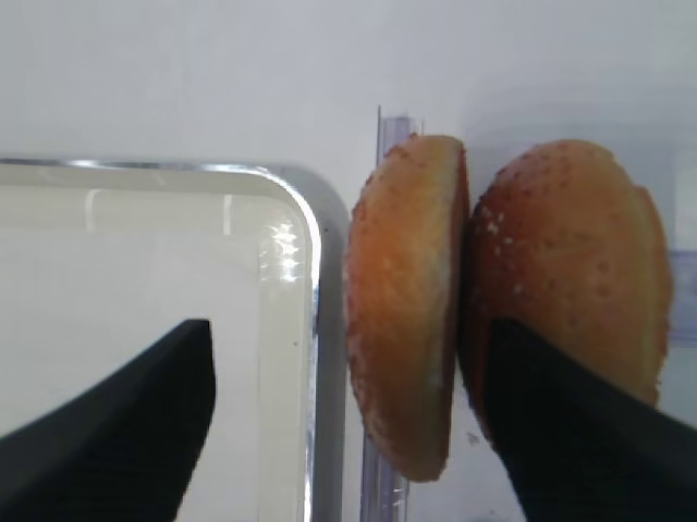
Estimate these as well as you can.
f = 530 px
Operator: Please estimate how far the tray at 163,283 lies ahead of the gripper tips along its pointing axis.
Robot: ~10.0 centimeters
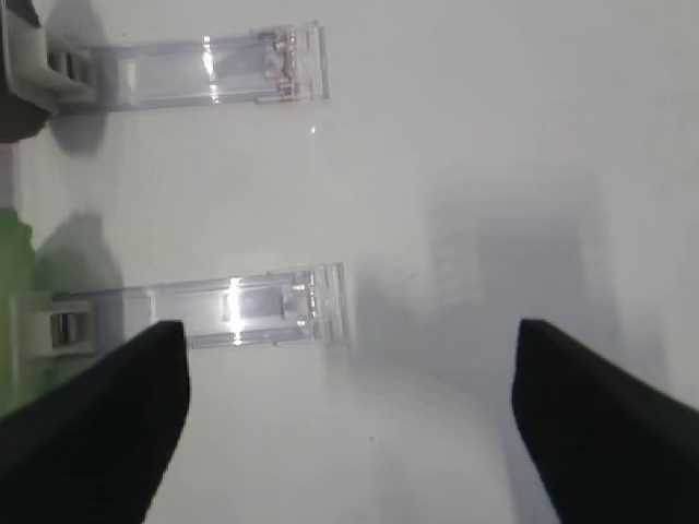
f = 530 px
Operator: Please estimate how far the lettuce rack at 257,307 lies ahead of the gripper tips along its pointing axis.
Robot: ~13.9 centimeters
